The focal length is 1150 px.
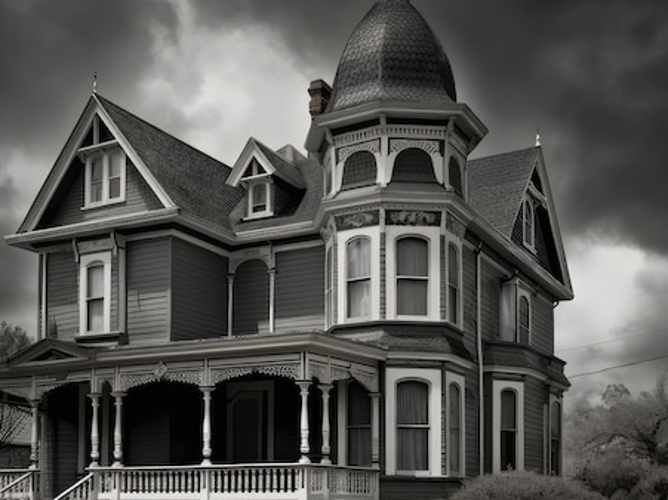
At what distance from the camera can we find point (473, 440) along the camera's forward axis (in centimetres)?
2888

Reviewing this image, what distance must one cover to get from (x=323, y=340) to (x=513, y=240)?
35.3 feet

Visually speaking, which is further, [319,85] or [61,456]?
[319,85]

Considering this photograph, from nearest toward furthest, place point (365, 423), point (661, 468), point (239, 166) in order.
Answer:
point (661, 468)
point (365, 423)
point (239, 166)

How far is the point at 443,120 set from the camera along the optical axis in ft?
91.2

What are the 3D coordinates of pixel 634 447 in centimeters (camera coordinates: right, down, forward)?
(1400, 921, 5454)

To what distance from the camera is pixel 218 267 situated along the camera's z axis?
101 ft

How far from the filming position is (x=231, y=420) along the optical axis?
1152 inches

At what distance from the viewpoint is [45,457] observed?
98.9ft

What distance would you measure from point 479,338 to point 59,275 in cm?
1146

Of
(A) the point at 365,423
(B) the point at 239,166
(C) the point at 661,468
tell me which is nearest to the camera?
(C) the point at 661,468

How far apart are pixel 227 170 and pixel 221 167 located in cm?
33

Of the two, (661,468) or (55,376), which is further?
(55,376)

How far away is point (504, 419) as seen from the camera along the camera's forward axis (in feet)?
98.4

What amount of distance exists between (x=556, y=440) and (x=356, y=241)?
10.7m

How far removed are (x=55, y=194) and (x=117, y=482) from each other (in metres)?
9.36

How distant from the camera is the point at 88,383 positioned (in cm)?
2939

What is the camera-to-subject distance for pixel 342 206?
90.2 feet

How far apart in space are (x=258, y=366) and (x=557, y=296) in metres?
16.2

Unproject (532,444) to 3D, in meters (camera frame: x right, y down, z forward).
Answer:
(5.41, 5.31, 31.83)

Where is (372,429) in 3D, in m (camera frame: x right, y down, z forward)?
(0.87, 4.07, 26.24)

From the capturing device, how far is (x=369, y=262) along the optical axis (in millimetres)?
27297

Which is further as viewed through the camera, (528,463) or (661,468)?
(528,463)
